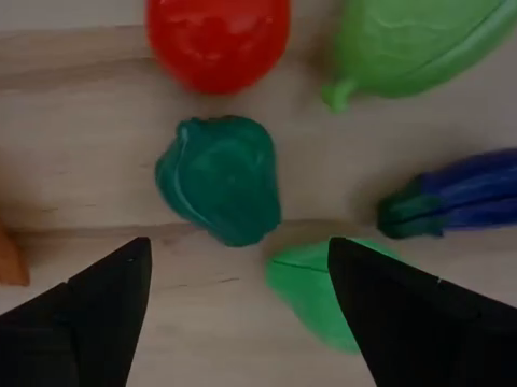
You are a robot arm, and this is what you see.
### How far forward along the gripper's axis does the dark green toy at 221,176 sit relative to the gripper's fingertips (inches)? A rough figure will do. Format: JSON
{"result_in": 1}

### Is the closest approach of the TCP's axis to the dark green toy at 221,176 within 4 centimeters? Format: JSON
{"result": true}

